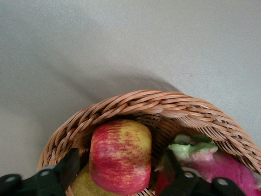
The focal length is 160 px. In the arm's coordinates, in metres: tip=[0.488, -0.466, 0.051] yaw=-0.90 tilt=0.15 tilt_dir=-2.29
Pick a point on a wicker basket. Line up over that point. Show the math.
Wicker basket: at (146, 102)
Going straight down, the gripper lands at: (121, 159)
Offset right in the picture ~ 0.025 m
Offset up in the picture ~ 0.063 m
Picture right, in the arm's axes = (cos(yaw), sin(yaw)) = (cos(-0.90), sin(-0.90)) = (0.622, -0.783)
Picture up, in the arm's axes = (-sin(yaw), cos(yaw)) = (0.783, 0.622)
Move = offset right * picture right + offset up * picture up = 0.025 * (0.622, -0.783) + 0.063 * (0.783, 0.622) = (0.065, 0.020) m
Goal = tip + move = (0.488, -0.466) + (0.065, 0.020) = (0.553, -0.446) m
Distance to move = sqrt(0.065**2 + 0.020**2) = 0.068 m
Already lined up (within 0.02 m)? 0.068 >= 0.02, so no
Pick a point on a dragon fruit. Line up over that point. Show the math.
Dragon fruit: at (228, 171)
Going straight down, the gripper lands at: (121, 159)
Offset right in the picture ~ 0.094 m
Offset up in the picture ~ 0.003 m
Picture right, in the arm's axes = (cos(yaw), sin(yaw)) = (cos(-0.90), sin(-0.90)) = (0.622, -0.783)
Picture up, in the arm's axes = (-sin(yaw), cos(yaw)) = (0.783, 0.622)
Move = offset right * picture right + offset up * picture up = 0.094 * (0.622, -0.783) + 0.003 * (0.783, 0.622) = (0.061, -0.072) m
Goal = tip + move = (0.488, -0.466) + (0.061, -0.072) = (0.549, -0.538) m
Distance to move = sqrt(0.061**2 + (-0.072)**2) = 0.094 m
Already lined up (within 0.02 m)? 0.094 >= 0.02, so no
